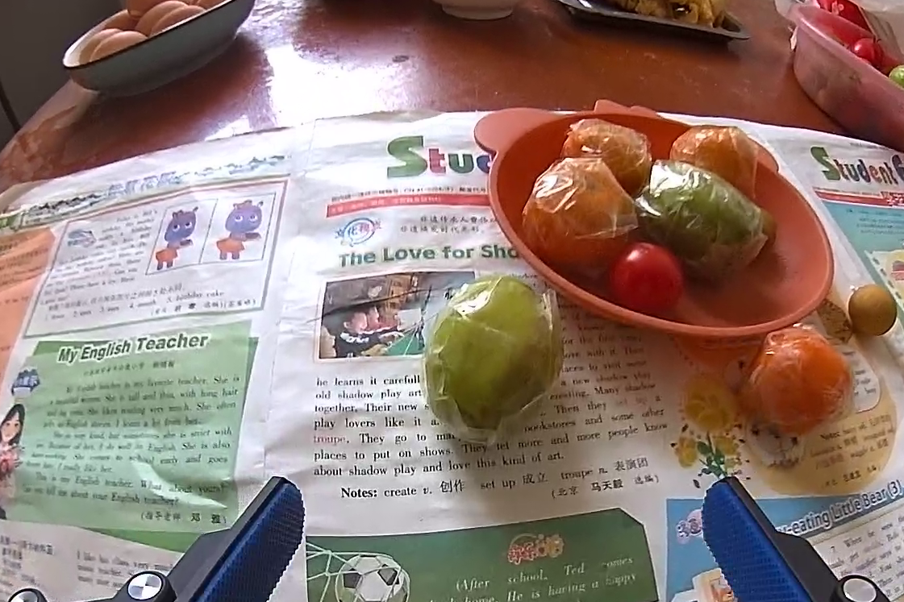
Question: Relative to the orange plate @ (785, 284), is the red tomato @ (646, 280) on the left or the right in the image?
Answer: Left.

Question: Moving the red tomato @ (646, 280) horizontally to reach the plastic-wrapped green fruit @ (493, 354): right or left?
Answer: Left.

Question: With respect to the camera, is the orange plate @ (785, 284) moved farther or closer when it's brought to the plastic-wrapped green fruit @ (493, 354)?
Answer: Closer.

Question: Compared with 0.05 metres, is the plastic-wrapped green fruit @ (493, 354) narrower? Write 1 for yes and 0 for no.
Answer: 1

